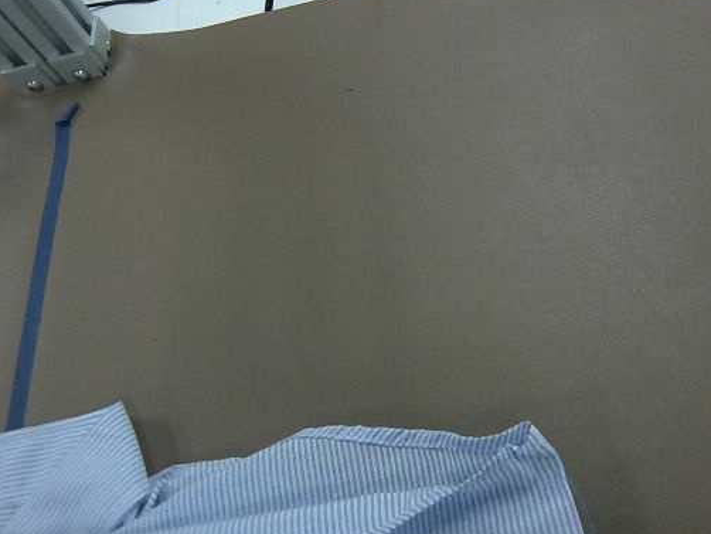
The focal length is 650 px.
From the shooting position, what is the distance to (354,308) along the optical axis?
0.32 m

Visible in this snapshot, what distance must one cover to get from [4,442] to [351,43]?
286mm

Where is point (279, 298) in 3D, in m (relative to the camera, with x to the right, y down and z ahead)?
(-0.038, 0.016, 0.330)

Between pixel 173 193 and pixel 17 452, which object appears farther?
pixel 173 193

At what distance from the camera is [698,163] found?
0.30 metres

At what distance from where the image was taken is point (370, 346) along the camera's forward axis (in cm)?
30.7

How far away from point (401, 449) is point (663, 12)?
0.27 meters

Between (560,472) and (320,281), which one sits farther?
(320,281)

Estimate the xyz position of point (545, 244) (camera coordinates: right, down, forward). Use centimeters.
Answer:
(9.0, -1.1, 30.7)

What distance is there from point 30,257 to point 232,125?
13.7 cm

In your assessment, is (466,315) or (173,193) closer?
(466,315)

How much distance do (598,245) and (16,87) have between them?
0.37 m

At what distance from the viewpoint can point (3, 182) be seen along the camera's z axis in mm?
413

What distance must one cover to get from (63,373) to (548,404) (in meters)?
0.24

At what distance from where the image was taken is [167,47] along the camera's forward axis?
0.43m

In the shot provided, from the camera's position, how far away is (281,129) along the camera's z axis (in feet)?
1.24

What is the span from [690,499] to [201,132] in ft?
1.02

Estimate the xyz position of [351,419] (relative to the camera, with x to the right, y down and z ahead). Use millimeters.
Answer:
(-1, 68, 295)

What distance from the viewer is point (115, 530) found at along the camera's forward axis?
297 millimetres

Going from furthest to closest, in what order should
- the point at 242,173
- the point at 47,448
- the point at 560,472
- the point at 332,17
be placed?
the point at 332,17 → the point at 242,173 → the point at 47,448 → the point at 560,472

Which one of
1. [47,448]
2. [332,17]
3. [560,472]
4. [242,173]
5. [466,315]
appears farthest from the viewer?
[332,17]

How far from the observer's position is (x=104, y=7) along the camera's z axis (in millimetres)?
640

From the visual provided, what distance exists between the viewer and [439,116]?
35.4 cm
